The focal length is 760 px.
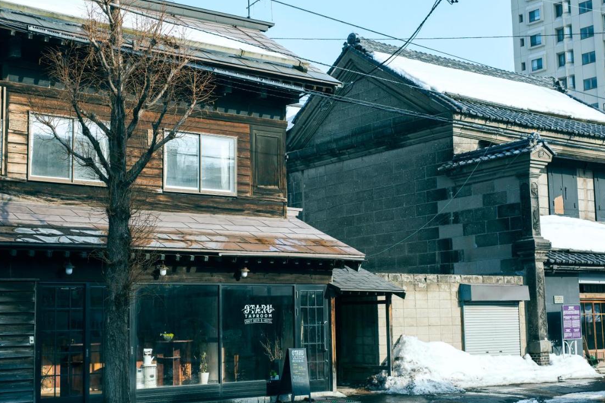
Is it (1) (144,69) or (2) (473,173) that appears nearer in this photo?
(1) (144,69)

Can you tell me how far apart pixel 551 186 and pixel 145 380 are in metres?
17.3

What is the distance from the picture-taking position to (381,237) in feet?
91.4

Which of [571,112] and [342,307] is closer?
[342,307]

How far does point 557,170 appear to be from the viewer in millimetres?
27727

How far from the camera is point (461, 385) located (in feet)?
65.0

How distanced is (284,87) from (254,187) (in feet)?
8.56

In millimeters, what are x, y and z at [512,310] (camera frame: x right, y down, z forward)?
(6372, 3311, 23011)

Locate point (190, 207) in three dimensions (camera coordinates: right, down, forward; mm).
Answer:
(-2690, 152, 18237)

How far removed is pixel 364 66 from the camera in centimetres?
2893

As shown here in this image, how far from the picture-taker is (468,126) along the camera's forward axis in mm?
25704

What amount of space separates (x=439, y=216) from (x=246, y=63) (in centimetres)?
996

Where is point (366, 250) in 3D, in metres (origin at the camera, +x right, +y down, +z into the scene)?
(2.40, 1.82, 28.38)

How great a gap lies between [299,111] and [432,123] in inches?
275

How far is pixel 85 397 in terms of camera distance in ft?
49.3

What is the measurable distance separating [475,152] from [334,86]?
255 inches

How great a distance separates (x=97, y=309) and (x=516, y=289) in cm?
1266

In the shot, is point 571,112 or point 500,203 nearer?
point 500,203

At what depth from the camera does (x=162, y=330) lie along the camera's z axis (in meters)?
16.4

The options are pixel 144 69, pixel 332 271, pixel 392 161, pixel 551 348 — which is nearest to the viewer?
pixel 144 69

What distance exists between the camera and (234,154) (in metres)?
19.0

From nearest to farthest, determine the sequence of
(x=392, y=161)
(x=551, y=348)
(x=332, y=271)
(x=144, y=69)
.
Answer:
(x=144, y=69) < (x=332, y=271) < (x=551, y=348) < (x=392, y=161)

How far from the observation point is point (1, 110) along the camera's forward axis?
15.8 metres
